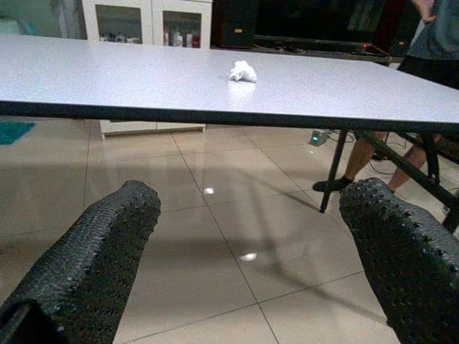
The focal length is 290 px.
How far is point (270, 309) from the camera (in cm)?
82.8
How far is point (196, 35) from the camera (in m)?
1.573
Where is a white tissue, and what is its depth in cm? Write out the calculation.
Pixel: (242, 72)
Edges: (231, 69), (254, 71)
Size in the image = sqrt((254 - 231)^2 + (71 - 69)^2) = 23 px
Physical size ≈ 4.8 cm
Distance = focal length * physical size / size in the image = 290 * 4.8 / 23 = 60.5 cm
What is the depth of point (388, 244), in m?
0.079
